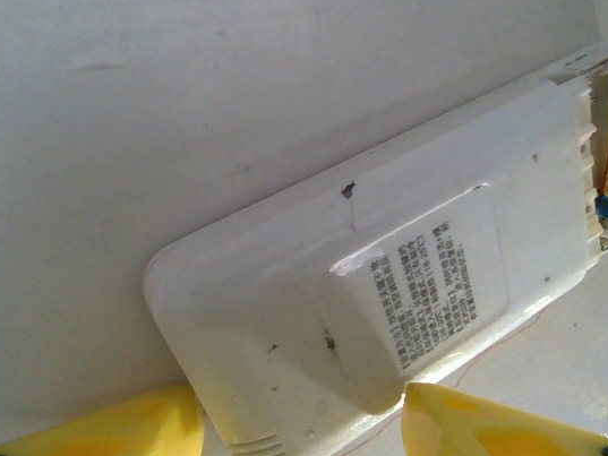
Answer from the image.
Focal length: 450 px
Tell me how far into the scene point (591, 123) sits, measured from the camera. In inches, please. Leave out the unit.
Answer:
3.9
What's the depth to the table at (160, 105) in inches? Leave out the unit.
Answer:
3.0
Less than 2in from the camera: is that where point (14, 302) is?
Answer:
No.
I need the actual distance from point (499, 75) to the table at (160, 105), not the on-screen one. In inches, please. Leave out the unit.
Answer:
3.0
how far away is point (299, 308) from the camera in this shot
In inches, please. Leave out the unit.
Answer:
3.0
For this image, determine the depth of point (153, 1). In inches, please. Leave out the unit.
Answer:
2.9
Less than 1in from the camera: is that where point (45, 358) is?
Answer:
No.
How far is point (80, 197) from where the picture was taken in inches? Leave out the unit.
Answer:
2.9
